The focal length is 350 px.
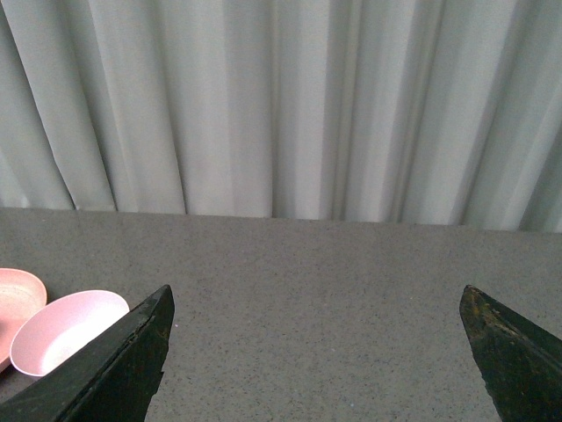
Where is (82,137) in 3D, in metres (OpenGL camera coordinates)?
(-0.351, 0.137, -0.613)

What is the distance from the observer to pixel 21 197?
0.706 meters

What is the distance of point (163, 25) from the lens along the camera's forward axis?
533 mm

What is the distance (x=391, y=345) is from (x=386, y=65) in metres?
0.421

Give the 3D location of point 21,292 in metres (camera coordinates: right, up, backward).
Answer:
(-0.365, -0.108, -0.485)

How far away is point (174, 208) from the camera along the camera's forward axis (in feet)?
2.288

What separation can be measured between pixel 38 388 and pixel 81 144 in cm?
65.5

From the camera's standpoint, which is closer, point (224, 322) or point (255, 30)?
point (224, 322)

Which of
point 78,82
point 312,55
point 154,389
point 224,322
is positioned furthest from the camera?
point 78,82

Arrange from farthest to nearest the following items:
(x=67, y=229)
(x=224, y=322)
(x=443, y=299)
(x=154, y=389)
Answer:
(x=67, y=229) → (x=443, y=299) → (x=224, y=322) → (x=154, y=389)

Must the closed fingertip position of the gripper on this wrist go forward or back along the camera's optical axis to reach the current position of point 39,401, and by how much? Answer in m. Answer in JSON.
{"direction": "back", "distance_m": 0.041}

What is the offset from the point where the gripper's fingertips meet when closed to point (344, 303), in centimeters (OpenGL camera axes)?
(8.1, -10.2, -39.2)

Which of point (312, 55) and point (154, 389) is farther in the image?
point (312, 55)

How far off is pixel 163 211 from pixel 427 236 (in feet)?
1.671

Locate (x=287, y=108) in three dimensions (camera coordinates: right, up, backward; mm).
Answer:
(10, 185, -607)

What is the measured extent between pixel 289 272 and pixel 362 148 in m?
0.273

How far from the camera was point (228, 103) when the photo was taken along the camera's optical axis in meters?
0.573

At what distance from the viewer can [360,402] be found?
1.216 ft

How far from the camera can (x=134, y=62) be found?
0.536 meters

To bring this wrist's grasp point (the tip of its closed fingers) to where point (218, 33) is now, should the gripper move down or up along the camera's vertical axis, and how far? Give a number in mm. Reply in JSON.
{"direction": "up", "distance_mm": 293}

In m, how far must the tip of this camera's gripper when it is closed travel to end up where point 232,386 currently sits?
0.336

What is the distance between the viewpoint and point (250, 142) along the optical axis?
2.017ft

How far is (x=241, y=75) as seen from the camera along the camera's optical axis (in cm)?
55.2

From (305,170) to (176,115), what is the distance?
24.6 centimetres

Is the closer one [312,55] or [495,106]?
[312,55]

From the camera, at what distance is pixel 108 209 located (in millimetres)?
711

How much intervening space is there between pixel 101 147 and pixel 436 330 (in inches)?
25.12
